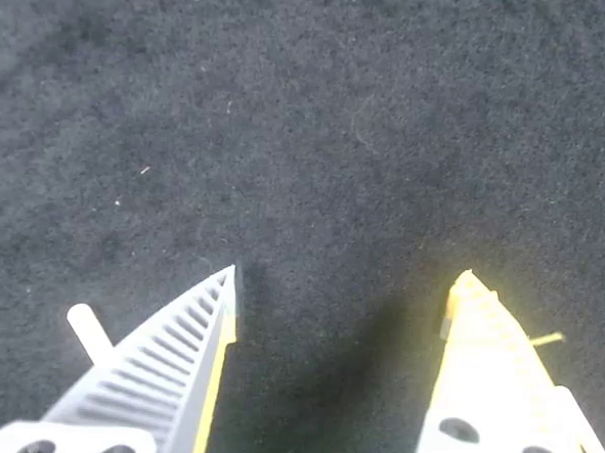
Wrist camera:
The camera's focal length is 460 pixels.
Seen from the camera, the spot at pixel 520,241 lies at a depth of 16.2 centimetres.
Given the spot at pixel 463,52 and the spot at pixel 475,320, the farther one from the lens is the spot at pixel 463,52.
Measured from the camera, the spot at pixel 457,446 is 7.1 centimetres away.
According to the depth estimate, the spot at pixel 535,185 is 16.0 centimetres from the camera.
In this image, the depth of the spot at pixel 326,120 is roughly 14.0 centimetres.
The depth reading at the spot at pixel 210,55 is 13.0 centimetres.
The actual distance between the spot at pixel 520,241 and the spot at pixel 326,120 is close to 8.1 centimetres.
